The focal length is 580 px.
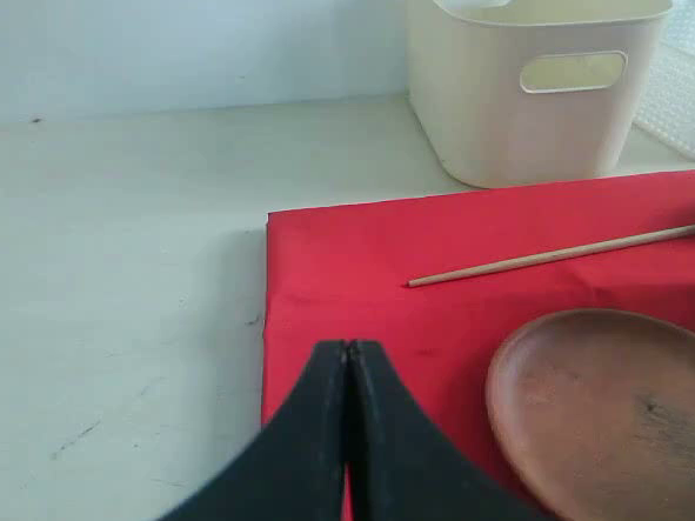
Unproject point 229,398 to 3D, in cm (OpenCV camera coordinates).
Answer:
(-6.4, 7.4, 31.8)

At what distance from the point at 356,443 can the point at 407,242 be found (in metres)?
0.32

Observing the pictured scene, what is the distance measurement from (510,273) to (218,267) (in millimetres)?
201

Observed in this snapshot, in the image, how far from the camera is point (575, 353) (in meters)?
0.31

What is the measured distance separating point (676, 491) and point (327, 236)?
0.25m

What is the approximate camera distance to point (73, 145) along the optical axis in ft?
1.89

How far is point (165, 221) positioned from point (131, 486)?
23.0 cm

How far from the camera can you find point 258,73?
2.044ft

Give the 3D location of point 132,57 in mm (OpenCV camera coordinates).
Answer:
(-224, -212, 595)

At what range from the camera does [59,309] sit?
38.0cm

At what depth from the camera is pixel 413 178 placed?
0.51 meters

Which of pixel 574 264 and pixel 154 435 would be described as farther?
pixel 574 264

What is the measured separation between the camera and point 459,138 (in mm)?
469

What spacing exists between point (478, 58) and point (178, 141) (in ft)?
1.02

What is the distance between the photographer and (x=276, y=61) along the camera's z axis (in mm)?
617

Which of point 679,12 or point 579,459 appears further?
point 679,12

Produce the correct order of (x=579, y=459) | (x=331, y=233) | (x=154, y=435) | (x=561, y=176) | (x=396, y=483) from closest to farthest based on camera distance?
(x=396, y=483)
(x=579, y=459)
(x=154, y=435)
(x=331, y=233)
(x=561, y=176)

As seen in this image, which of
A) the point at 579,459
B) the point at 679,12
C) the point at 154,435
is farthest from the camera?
the point at 679,12

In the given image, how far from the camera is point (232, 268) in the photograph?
0.41 metres

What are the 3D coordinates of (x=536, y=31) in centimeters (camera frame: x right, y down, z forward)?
(12.9, -15.6, 39.0)

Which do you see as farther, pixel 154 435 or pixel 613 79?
pixel 613 79

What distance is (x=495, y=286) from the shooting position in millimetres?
373

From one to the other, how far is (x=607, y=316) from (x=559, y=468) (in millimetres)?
95
